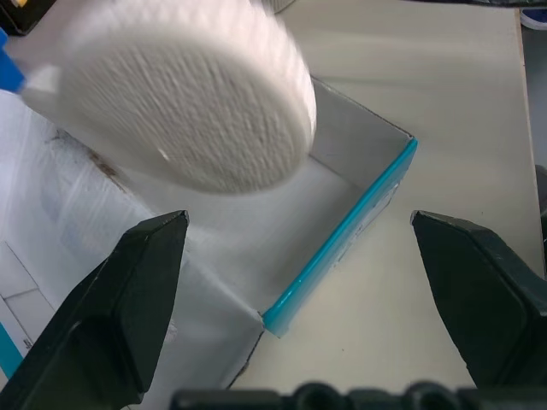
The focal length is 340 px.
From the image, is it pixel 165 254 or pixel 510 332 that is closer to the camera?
pixel 510 332

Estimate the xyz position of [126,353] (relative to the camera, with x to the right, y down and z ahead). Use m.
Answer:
(-0.028, 0.028, 0.064)

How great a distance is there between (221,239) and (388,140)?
0.134m

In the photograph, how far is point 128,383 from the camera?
2.71 inches

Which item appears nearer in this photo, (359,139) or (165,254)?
(165,254)

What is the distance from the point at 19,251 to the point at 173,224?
195 mm

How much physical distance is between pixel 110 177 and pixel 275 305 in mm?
96

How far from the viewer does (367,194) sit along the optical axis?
0.170 metres

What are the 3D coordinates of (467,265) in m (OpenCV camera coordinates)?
(0.044, 0.013, 0.075)

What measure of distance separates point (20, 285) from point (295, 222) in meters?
0.187

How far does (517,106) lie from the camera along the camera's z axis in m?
0.292

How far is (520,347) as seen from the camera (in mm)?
61

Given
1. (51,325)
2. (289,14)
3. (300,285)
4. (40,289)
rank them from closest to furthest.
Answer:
(51,325), (300,285), (40,289), (289,14)

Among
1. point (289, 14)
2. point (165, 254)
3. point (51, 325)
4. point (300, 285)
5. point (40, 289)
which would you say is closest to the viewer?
point (51, 325)

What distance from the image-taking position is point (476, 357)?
72mm

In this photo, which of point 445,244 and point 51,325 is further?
point 445,244

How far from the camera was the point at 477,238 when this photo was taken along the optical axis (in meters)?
0.074

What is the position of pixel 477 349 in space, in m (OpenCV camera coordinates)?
(0.045, 0.031, 0.072)

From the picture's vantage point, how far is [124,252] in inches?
2.80

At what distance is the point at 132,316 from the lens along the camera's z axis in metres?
0.065

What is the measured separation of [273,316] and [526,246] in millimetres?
204

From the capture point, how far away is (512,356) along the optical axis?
6.3 centimetres
